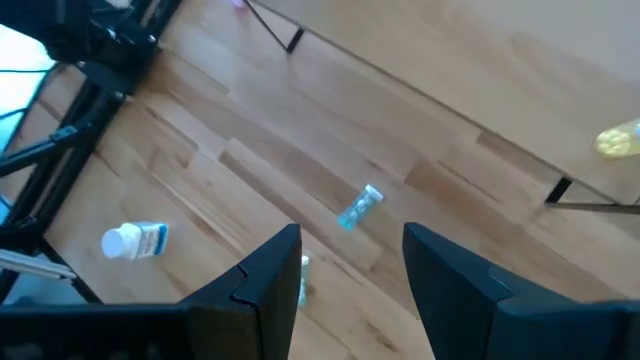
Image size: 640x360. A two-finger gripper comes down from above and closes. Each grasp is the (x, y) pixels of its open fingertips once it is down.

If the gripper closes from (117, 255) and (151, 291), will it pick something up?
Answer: No

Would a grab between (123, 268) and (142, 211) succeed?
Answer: Yes

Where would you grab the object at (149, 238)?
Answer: [[117, 222], [148, 261]]

